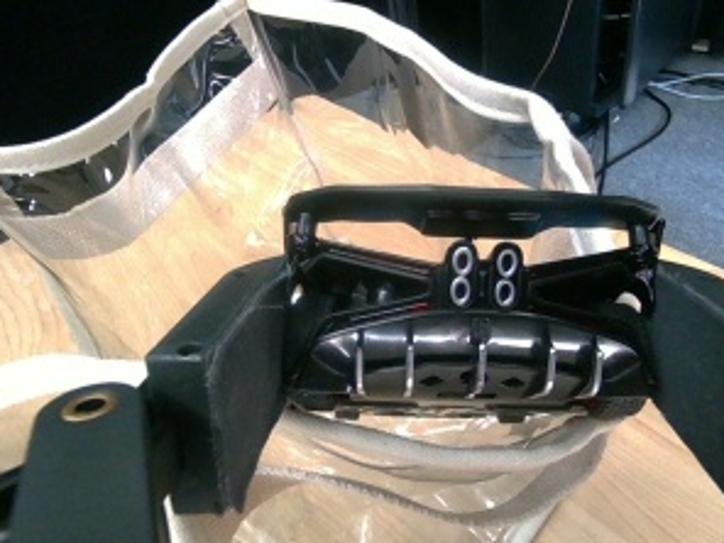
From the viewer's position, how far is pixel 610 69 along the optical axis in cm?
150.9

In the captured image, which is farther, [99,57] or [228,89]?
[99,57]

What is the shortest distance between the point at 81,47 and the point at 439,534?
123.3 centimetres

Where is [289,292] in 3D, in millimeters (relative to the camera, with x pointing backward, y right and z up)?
(-101, -13, -4)

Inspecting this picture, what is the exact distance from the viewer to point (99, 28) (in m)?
1.155

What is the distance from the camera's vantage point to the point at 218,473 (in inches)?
2.94

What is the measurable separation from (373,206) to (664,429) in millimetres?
257

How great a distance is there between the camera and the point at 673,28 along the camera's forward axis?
1.571 m

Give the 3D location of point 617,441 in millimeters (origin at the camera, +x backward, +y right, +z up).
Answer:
(-271, 137, -91)

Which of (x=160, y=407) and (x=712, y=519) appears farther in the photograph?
(x=712, y=519)

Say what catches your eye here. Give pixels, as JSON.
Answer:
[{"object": "clear bag", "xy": [138, 187]}]

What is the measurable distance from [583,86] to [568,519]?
1452mm

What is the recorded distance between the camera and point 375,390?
91mm

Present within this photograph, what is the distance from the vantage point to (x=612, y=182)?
1.401 metres

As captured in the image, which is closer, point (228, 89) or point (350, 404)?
point (350, 404)

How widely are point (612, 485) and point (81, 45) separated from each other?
1.272 m

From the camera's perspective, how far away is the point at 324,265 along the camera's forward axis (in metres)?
0.097

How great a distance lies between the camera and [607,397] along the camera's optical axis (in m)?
0.089
